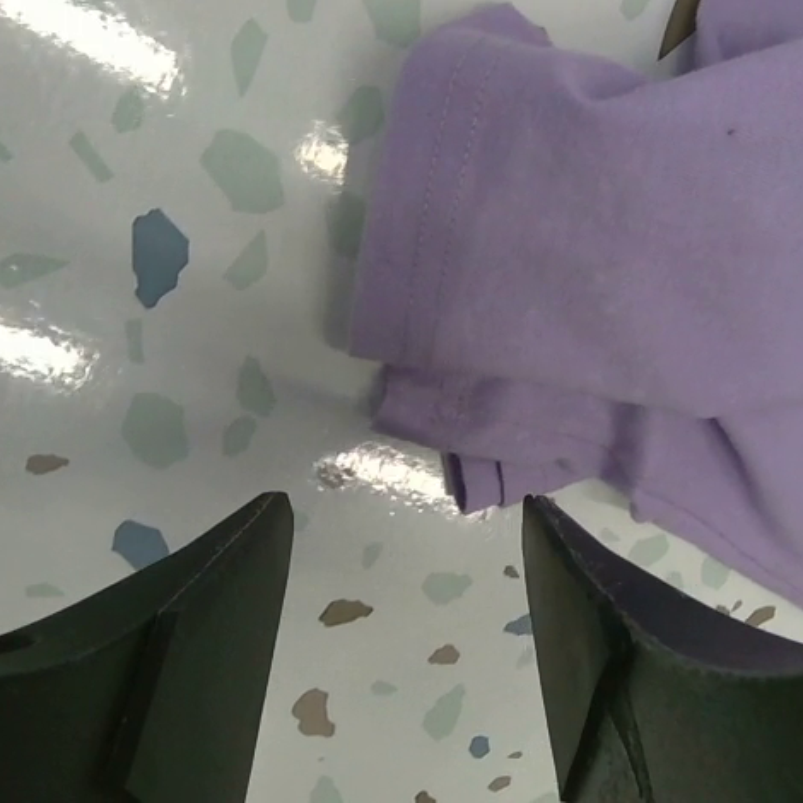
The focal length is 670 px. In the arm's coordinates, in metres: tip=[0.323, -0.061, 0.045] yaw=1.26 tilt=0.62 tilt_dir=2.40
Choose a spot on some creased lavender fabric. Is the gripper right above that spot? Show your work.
Creased lavender fabric: pixel (691, 289)
Spot straight below the gripper: (372, 452)
Offset right in the image: about 0.077 m
Offset up in the image: about 0.045 m
Image right, in the arm's axes = (cos(yaw), sin(yaw)) = (cos(1.26), sin(1.26)) = (0.306, 0.952)
Image up, in the arm's axes = (-sin(yaw), cos(yaw)) = (-0.952, 0.306)
Move = offset right * image right + offset up * image up = 0.077 * (0.306, 0.952) + 0.045 * (-0.952, 0.306) = (-0.019, 0.087) m
Target = tip + move = (0.323, -0.061) + (-0.019, 0.087) = (0.304, 0.026) m
Distance to move = sqrt((-0.019)^2 + 0.087^2) = 0.089 m
Lined up (within 0.02 m)? 0.089 >= 0.02, so no
